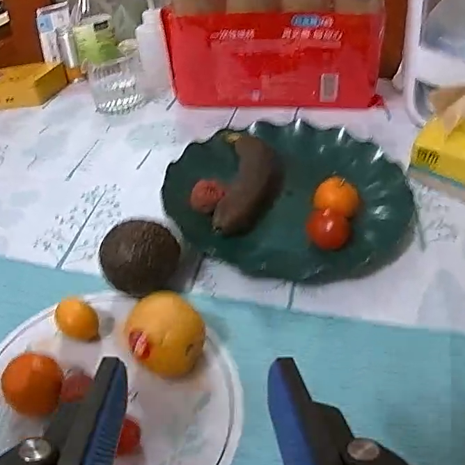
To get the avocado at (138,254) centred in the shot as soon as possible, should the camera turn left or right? left
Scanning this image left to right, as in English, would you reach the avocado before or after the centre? before
